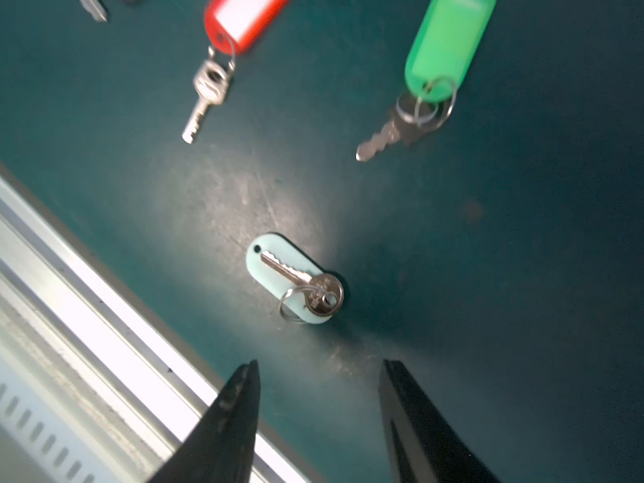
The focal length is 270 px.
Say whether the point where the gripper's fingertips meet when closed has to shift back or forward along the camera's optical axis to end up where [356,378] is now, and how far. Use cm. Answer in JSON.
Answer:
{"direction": "forward", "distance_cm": 4.2}

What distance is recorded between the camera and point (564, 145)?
114 mm

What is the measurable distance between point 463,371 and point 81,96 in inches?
9.08

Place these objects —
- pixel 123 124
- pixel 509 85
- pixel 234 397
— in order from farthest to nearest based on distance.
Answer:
pixel 123 124 > pixel 509 85 > pixel 234 397

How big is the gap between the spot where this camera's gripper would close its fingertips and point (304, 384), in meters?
0.05

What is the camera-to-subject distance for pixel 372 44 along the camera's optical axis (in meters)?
0.12

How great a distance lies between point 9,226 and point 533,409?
0.29 meters

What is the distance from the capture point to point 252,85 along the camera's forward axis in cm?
12.3

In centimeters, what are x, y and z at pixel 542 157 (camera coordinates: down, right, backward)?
(-3.3, 9.2, -11.5)

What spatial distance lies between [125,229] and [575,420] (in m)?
0.24

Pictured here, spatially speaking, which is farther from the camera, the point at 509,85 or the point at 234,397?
the point at 509,85

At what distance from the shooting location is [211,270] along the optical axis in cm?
13.8

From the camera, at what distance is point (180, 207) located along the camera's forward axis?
5.34 inches

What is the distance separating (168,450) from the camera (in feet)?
0.51

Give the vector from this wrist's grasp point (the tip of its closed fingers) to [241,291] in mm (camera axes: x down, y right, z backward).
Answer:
(-24, -43, -42)

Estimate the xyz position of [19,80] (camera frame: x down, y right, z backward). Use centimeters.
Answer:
(-8.1, -16.3, -13.7)

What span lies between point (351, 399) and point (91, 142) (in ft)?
0.60

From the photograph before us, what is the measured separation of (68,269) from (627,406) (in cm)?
28.4

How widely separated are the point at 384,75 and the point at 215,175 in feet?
0.29

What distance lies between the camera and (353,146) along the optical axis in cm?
12.3

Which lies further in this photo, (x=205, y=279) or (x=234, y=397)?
(x=205, y=279)

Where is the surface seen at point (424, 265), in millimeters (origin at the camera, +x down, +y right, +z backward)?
(10, 47, -127)

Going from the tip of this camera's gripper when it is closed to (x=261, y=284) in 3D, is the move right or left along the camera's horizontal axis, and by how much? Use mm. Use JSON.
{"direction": "left", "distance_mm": 32}

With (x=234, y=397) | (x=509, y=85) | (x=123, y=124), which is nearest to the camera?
(x=234, y=397)

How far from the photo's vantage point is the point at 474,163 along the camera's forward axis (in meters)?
0.12

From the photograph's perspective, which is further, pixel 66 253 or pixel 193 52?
pixel 66 253

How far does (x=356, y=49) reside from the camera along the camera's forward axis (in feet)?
0.38
